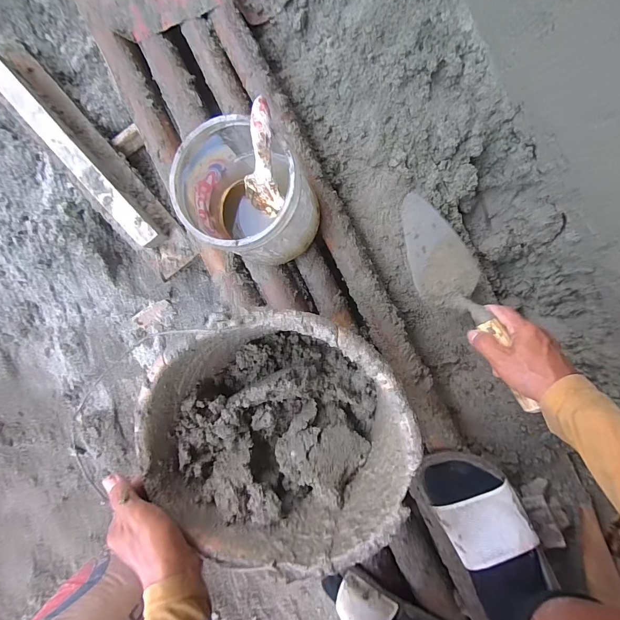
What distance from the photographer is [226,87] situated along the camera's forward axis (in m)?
0.504

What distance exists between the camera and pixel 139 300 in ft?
2.306

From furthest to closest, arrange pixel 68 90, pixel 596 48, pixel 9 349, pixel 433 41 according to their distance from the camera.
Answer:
1. pixel 9 349
2. pixel 68 90
3. pixel 433 41
4. pixel 596 48

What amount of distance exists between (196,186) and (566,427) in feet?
1.584

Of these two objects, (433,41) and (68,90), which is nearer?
(433,41)

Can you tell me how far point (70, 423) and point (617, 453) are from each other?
1.045 m

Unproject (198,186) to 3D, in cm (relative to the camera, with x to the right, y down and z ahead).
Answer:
(-13.8, -15.5, 42.7)

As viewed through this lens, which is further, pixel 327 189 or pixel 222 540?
pixel 327 189

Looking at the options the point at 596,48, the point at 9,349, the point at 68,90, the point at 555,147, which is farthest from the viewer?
the point at 9,349

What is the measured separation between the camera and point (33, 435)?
886 mm

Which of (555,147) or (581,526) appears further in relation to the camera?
(581,526)

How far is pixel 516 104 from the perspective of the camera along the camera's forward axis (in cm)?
44.6

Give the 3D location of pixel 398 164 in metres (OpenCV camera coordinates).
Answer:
(0.134, -0.221, 0.504)

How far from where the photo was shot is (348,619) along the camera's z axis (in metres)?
0.504

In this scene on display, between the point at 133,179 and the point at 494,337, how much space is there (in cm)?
62.9

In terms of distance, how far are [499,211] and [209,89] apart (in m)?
0.494

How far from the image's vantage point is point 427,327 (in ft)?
1.767

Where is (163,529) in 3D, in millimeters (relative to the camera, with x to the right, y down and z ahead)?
(-141, 211, 339)

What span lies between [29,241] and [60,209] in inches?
2.93

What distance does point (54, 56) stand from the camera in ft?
2.057

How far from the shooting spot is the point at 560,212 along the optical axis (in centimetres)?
44.9

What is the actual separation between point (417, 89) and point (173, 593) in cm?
66.8

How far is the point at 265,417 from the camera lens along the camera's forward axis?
0.424m
